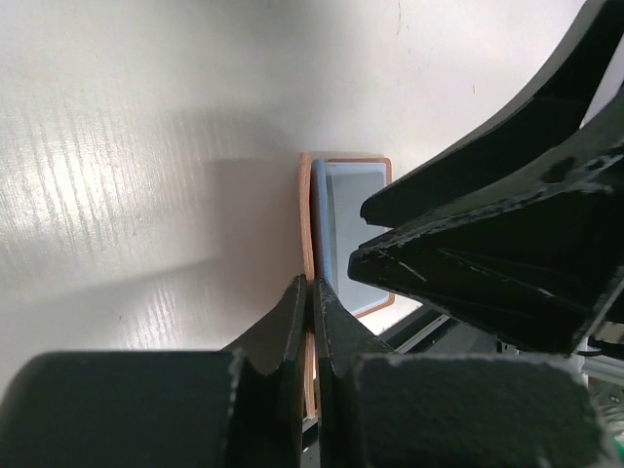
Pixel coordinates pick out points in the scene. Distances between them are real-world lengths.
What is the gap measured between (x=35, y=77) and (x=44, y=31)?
0.054 ft

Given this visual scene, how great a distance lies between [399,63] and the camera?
10.47 inches

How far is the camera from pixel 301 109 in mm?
211

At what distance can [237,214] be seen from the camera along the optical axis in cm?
18.9

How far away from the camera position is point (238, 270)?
19.3 cm

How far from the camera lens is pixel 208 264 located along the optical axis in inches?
7.15

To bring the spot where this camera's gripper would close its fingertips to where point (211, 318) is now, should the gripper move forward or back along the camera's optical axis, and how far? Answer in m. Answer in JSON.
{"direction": "forward", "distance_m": 0.036}

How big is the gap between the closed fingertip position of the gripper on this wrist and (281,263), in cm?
6.4

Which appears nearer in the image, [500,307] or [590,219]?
[590,219]

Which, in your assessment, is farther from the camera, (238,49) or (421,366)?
(238,49)

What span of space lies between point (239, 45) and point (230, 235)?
9.2cm

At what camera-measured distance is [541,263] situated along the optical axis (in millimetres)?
117

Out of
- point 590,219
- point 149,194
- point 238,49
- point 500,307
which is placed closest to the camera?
point 590,219

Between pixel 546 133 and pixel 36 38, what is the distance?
0.611 ft

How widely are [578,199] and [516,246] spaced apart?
22 millimetres

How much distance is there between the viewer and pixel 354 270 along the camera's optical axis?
0.15 meters

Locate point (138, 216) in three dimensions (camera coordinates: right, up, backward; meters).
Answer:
(-0.072, 0.011, -0.158)

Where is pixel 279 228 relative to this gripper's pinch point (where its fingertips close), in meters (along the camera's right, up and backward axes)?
(-0.016, 0.025, -0.058)

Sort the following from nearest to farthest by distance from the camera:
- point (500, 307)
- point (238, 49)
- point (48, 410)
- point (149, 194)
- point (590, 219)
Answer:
point (48, 410) < point (590, 219) < point (500, 307) < point (149, 194) < point (238, 49)

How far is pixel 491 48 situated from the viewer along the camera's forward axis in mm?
359

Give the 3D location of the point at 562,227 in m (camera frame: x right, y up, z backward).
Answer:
(0.072, 0.004, -0.109)

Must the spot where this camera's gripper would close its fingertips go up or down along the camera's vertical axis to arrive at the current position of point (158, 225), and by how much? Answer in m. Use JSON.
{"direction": "up", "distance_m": 0.025}

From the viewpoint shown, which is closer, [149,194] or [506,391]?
[506,391]

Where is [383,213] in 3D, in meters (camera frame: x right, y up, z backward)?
(0.034, 0.014, -0.185)

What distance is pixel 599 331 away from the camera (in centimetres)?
11.8

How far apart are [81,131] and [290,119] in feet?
0.33
